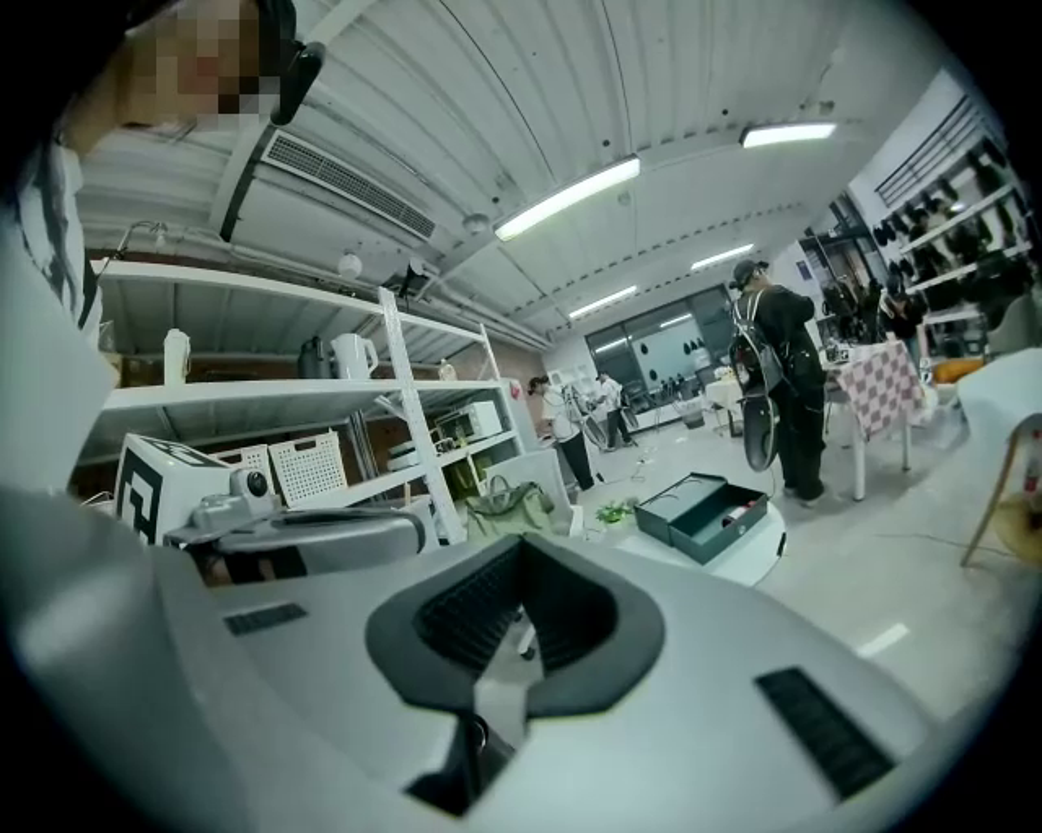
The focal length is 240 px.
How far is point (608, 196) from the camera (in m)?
1.88
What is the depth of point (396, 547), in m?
0.11
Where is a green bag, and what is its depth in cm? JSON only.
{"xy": [518, 510], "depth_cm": 123.4}
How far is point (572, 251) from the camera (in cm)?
271.9
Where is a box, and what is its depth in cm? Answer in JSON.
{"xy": [686, 516], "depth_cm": 51.3}
